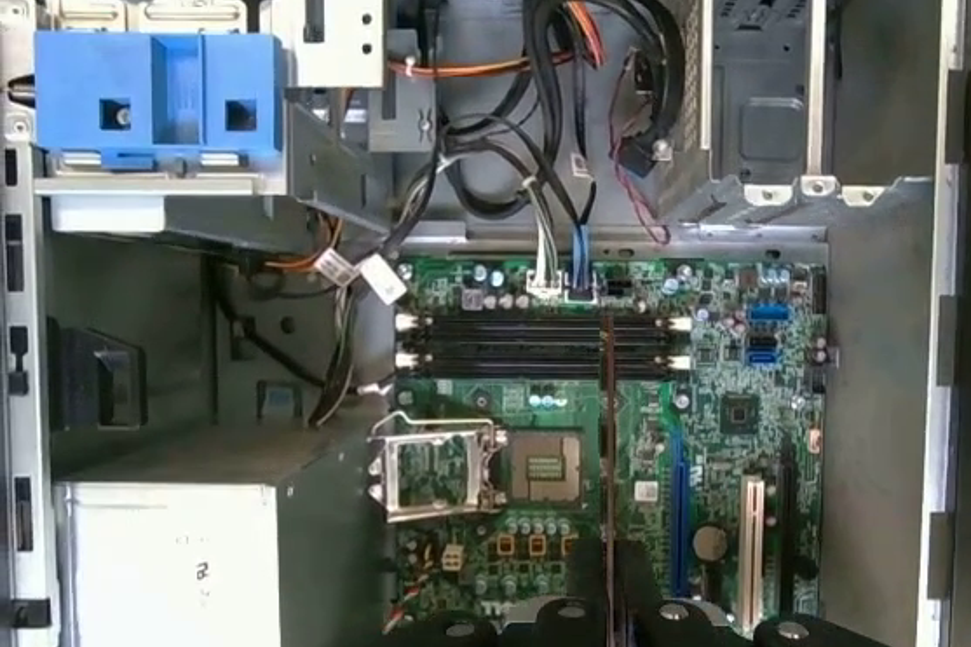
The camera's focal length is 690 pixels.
If the green motherboard located at (722, 410) stays put, which way does the blue bracket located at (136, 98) go to reach it, right or left?
a. left b. right
=> b
Check this for me: is the blue bracket wider than 20 mm?
a. No b. Yes
=> b
quick one: in the image, would the green motherboard located at (722, 410) go down or up to get to the blue bracket?
a. down b. up
=> b
Judging by depth from the camera, is the green motherboard located at (722, 410) closer or farther than the blue bracket?
a. farther b. closer
=> a
